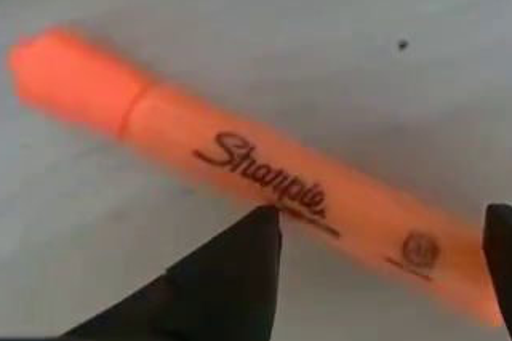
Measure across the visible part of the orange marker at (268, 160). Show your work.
Real size ≈ 1.6 cm
Opposite edges: (250, 201), (281, 134)
Size in the image = sqrt((281 - 250)^2 + (201 - 134)^2) = 74 px
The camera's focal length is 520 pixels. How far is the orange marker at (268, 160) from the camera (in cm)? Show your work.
Distance from the camera = focal length * real size / size in the image = 520 * 1.6 / 74 = 11.2 cm
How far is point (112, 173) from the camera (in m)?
0.12
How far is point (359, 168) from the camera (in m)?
0.12
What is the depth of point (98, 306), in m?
0.12
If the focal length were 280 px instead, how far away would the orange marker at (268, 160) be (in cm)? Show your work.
Distance from the camera = focal length * real size / size in the image = 280 * 1.6 / 74 = 6.1 cm
